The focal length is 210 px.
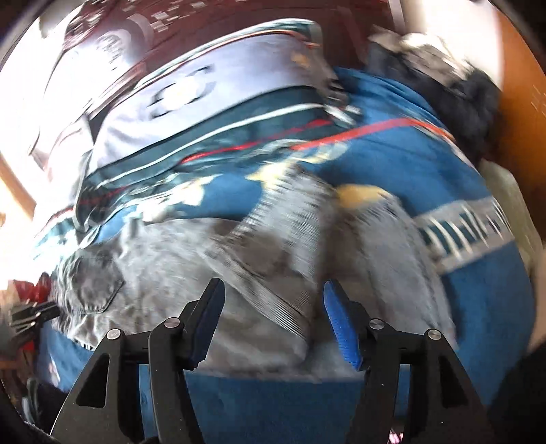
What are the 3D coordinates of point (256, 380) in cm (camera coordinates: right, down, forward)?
(-1.2, 12.8, 14.3)

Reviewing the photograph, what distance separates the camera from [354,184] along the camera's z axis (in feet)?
0.756

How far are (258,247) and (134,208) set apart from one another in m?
0.326

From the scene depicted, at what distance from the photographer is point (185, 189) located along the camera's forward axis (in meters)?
0.341

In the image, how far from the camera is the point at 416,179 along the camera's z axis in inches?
8.01

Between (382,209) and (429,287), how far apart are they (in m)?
0.097

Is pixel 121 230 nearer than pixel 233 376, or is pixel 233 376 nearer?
pixel 233 376

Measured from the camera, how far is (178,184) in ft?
1.149

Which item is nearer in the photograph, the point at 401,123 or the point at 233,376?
the point at 233,376

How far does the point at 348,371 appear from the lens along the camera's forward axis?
12.7 centimetres

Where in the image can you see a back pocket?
(92, 283)

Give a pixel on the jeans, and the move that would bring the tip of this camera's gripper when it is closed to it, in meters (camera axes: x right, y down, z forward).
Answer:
(191,266), offset (-0.087, 0.005, 0.084)

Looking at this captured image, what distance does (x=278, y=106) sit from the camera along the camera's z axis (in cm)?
30.0

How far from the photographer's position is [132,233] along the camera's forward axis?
27.5cm

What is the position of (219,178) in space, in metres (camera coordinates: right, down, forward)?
(-0.082, -0.078, 0.321)

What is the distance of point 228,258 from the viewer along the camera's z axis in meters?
0.184

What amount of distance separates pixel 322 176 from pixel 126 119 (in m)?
0.504

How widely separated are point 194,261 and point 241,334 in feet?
0.308

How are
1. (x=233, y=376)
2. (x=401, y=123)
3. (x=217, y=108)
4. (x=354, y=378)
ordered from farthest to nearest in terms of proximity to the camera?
(x=217, y=108) → (x=401, y=123) → (x=233, y=376) → (x=354, y=378)
